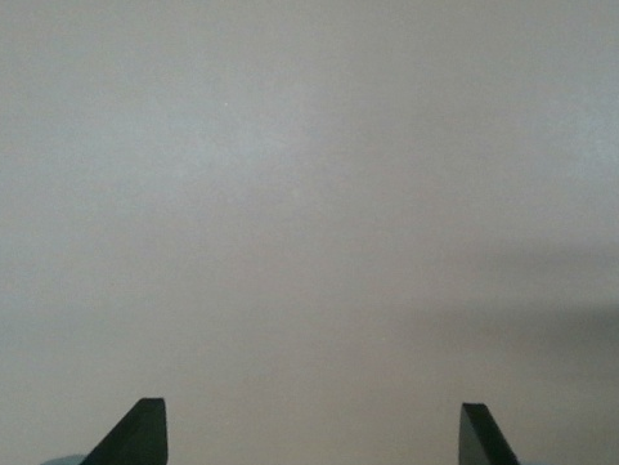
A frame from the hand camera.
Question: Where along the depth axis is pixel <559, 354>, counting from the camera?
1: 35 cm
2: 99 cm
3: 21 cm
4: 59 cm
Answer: 4

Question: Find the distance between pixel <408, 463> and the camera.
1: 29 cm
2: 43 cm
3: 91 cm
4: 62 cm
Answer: 4

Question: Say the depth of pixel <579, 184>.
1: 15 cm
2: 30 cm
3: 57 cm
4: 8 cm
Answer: 3

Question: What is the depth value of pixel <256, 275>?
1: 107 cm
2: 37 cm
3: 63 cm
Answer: 3

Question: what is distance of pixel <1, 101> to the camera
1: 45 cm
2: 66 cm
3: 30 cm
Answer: 2

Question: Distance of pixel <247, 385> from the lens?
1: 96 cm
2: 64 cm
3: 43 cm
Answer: 2

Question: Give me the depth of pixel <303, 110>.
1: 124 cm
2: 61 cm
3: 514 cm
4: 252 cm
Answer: 2

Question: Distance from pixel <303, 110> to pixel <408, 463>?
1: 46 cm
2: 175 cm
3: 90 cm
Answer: 1

